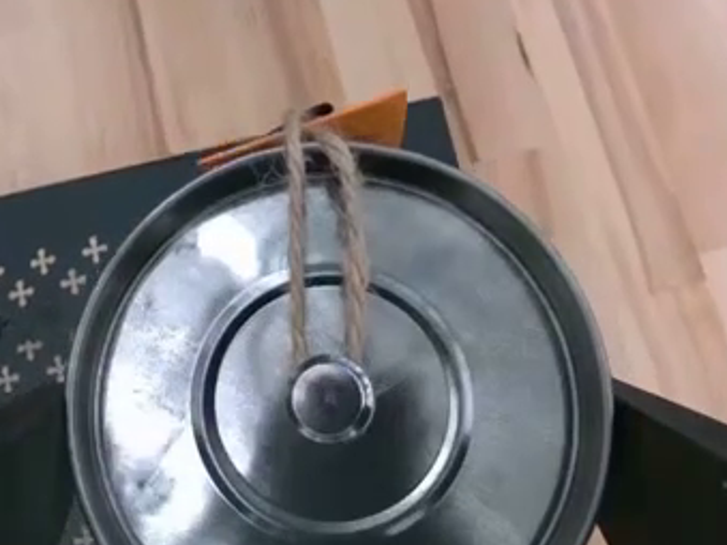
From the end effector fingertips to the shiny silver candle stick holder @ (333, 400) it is 2 cm.
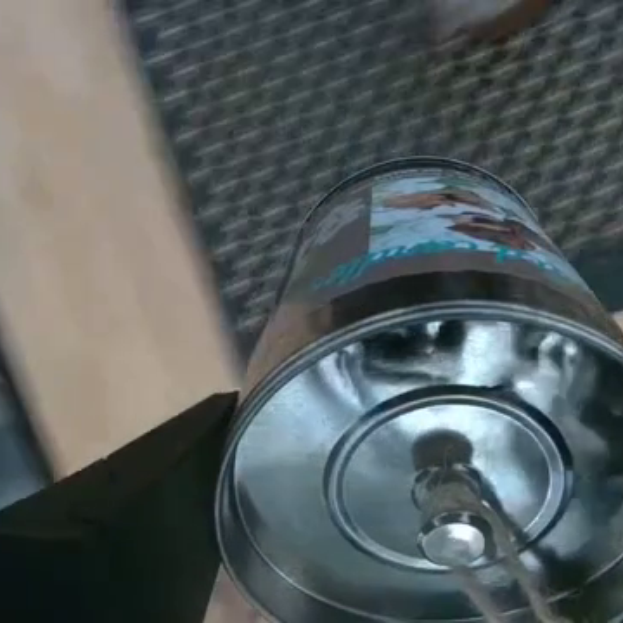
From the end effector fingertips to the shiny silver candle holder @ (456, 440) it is 2 cm.
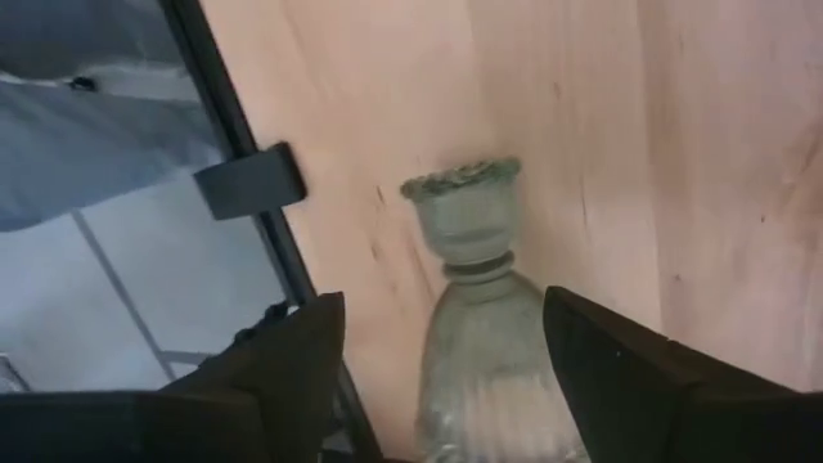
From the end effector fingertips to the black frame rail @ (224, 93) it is 13 cm.
